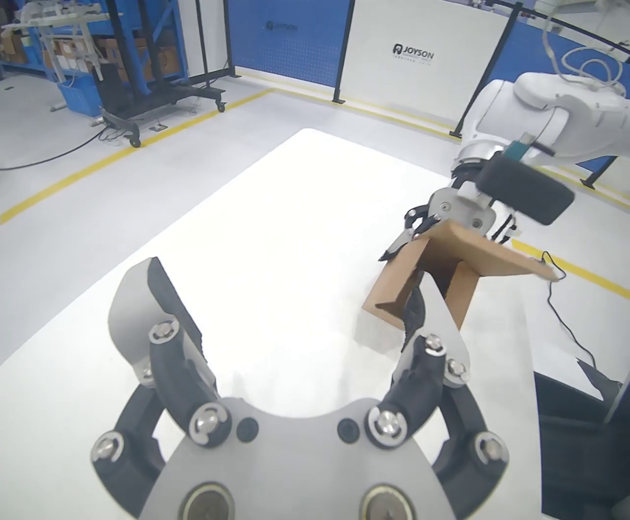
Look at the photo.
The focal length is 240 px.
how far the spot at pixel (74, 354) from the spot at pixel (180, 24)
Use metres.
It comes to 3.463 m.
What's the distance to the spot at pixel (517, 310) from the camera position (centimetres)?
Around 37.7 cm.
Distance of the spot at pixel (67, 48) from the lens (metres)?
Maybe 1.892 m.
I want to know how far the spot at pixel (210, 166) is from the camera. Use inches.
The camera is 65.9 in from the spot at pixel (210, 166).
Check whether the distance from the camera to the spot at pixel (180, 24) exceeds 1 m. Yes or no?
Yes.
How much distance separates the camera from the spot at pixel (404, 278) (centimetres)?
22.1 cm or so.
